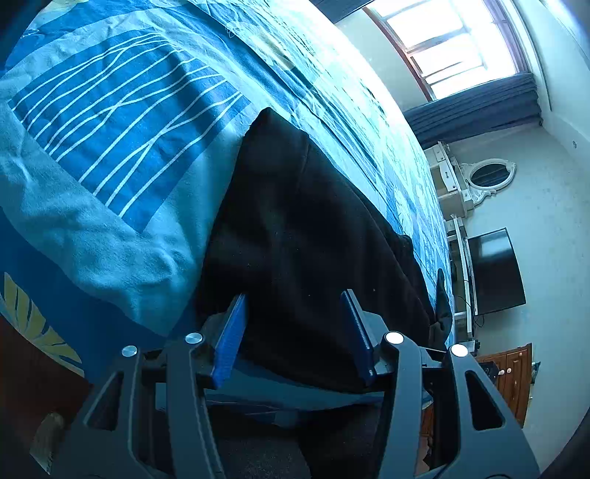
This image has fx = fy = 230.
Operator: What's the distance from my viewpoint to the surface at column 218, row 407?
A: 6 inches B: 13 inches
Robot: A
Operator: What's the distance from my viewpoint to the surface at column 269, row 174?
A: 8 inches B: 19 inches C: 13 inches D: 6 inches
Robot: D
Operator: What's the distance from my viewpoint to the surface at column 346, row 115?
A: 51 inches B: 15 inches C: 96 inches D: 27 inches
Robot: B
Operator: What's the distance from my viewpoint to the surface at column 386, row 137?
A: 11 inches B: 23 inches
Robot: B
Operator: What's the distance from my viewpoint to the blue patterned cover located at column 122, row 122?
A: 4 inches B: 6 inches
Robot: A
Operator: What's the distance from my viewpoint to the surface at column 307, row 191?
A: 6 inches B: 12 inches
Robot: A
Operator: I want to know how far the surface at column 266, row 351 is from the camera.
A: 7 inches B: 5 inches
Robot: B
